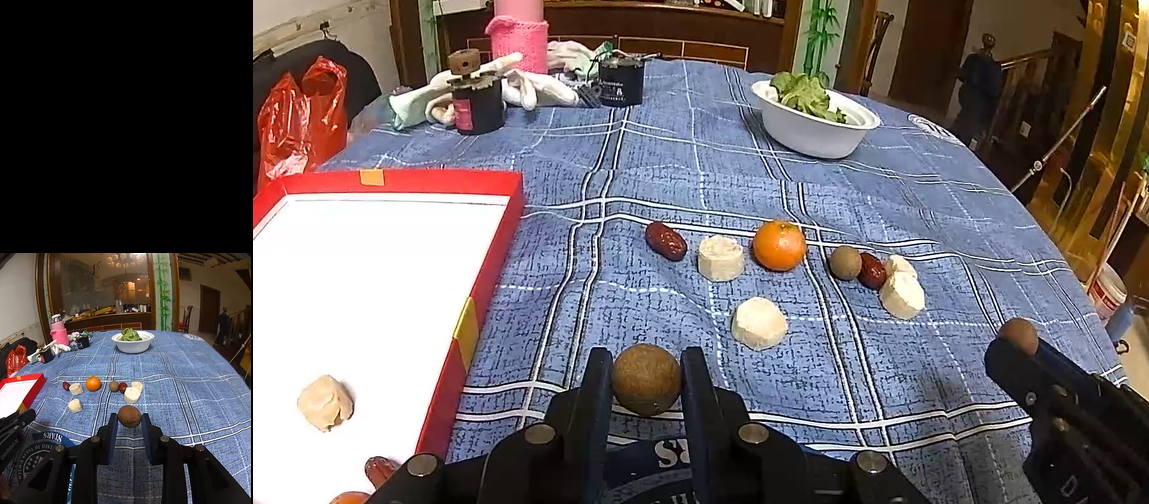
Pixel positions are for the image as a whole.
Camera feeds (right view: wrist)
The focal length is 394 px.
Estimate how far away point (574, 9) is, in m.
1.040
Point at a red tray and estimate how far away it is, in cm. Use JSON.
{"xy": [486, 271], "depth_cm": 19.4}
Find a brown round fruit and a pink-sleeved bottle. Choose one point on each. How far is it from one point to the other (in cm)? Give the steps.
Brown round fruit: pixel (647, 380), depth ~ 10.4 cm
Pink-sleeved bottle: pixel (519, 20), depth ~ 42.4 cm
Gap across the image ~ 37.5 cm
Depth gap = 42.4 - 10.4 = 32.0 cm
Distance = sqrt(gap across the image**2 + depth gap**2) = sqrt(37.5**2 + 32.0**2) = 49.3 cm
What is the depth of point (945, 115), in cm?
357.5
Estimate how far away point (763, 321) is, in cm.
18.9
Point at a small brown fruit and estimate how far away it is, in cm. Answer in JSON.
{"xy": [844, 263], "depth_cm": 23.1}
